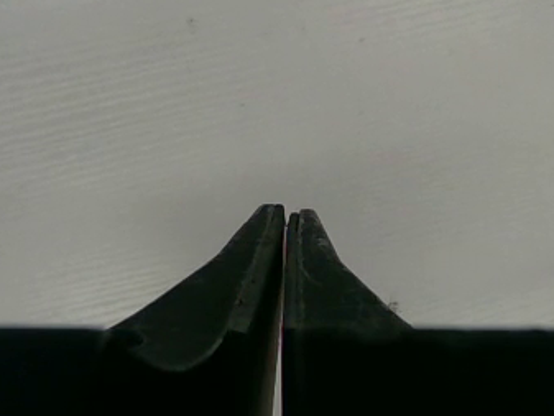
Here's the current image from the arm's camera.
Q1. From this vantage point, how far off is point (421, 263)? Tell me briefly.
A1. Point (421, 263) sits 0.316 metres from the camera.

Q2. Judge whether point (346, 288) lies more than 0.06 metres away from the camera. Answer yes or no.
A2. yes

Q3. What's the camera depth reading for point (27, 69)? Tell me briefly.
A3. Looking through the camera, point (27, 69) is about 0.254 metres away.

